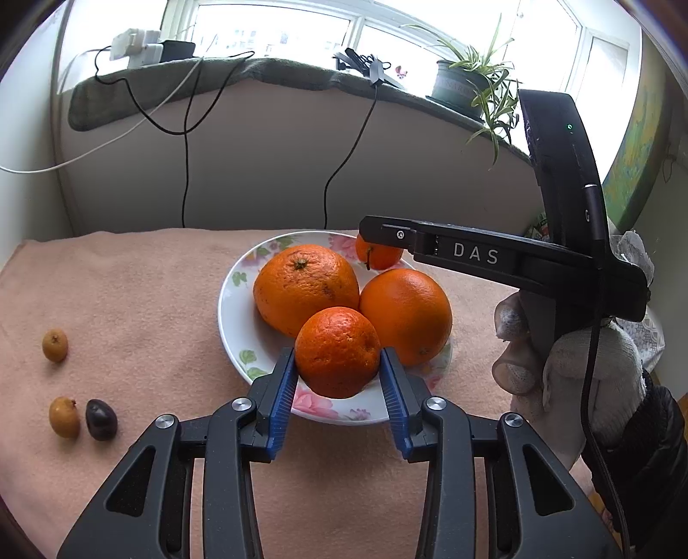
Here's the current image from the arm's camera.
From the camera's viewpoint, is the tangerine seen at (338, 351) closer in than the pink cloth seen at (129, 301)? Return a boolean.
True

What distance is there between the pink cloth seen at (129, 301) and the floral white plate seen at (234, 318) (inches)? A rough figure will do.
~4 in

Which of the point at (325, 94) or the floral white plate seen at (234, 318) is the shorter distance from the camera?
The floral white plate seen at (234, 318), it seems.

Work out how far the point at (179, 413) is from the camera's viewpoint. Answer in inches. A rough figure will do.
Its depth is about 5 in.

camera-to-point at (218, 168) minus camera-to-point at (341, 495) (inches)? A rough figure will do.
8 in.

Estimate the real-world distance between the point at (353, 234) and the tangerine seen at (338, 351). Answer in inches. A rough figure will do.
My estimate is 10 in.

